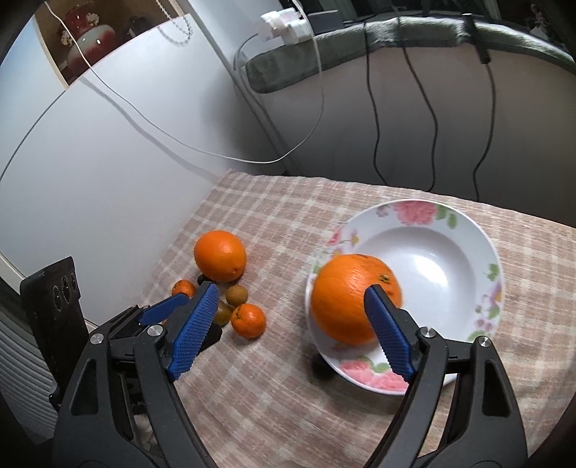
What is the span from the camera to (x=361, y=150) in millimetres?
409

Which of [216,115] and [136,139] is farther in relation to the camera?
[216,115]

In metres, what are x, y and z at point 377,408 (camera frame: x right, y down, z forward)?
(0.073, 0.150, 0.127)

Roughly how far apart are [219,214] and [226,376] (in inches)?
11.01

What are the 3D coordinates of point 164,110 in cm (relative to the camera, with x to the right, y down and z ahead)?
(-24.4, -22.8, 33.8)

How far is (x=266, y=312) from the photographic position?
0.768ft

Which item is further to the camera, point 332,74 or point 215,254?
point 332,74

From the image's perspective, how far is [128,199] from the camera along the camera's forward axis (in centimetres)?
33.2

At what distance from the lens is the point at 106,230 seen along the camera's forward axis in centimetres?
30.6

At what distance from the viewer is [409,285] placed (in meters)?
0.180

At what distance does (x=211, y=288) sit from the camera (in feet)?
0.343

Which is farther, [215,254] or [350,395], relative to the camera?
[215,254]

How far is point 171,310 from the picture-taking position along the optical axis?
0.190 metres

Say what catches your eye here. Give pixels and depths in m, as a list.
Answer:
- plate (478, 259): 0.140 m
- orange (355, 298): 0.135 m

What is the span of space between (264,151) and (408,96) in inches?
15.32

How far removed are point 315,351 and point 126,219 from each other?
38.9 cm

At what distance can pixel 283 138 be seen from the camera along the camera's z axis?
1.730 feet

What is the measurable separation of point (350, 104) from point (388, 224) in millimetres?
248
